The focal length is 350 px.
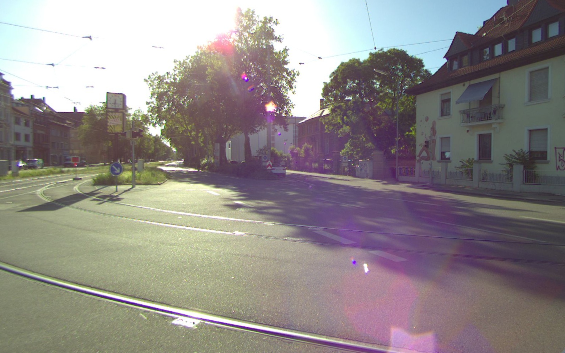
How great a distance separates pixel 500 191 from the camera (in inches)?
692

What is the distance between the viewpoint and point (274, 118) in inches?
1493

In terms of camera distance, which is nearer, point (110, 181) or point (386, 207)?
point (386, 207)

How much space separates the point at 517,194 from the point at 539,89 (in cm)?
736

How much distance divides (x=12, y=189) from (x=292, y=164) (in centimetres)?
4440

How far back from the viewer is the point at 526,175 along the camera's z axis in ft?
60.4

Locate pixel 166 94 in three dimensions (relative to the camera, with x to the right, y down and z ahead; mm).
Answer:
(-22054, -15014, 68108)

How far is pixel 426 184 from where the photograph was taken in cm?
2295

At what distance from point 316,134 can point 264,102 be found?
31.2 metres

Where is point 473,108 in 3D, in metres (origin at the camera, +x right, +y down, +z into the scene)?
(13.03, -4.48, 23.27)

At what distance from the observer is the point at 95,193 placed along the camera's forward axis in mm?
15115

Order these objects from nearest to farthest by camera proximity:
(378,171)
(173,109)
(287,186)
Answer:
(287,186)
(378,171)
(173,109)

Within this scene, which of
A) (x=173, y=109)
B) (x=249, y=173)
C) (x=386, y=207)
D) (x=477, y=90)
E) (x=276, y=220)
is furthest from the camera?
(x=173, y=109)

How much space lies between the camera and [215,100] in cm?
5215

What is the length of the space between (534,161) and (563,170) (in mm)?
1547

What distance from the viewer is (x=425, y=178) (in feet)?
85.4

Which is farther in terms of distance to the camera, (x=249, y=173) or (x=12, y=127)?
(x=12, y=127)

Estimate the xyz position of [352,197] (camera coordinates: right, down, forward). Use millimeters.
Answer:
(2855, 844, 14289)

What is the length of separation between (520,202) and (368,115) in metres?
19.4

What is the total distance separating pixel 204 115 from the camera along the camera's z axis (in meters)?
51.2

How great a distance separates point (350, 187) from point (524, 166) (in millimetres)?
9268

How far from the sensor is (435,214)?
992 centimetres

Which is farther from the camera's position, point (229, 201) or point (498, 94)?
point (498, 94)
